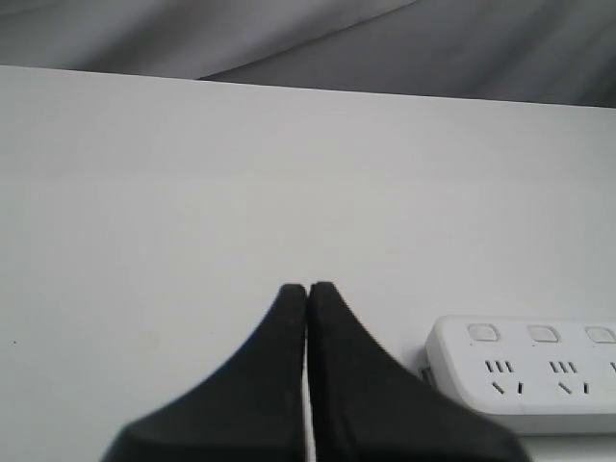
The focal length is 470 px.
Input: How far does the camera sit from the power strip at (x=524, y=370)? No need to be exact.
Output: 28cm
Input: what is distance of the spot at (x=50, y=253) to the camera
No need to be exact.
Output: 36cm
Input: Is the spot at (x=522, y=341) in front of the spot at (x=154, y=177), as seen from the camera? Write 1 for yes and 0 for no.
Output: 1
Input: which one is more distant the spot at (x=462, y=74) or the spot at (x=458, y=418)
Output: The spot at (x=462, y=74)
Input: Say the depth of the spot at (x=74, y=252). No need to be exact.
Output: 36cm
Input: How far back from the lens is the spot at (x=322, y=145)? No need to be exact.
Output: 53cm
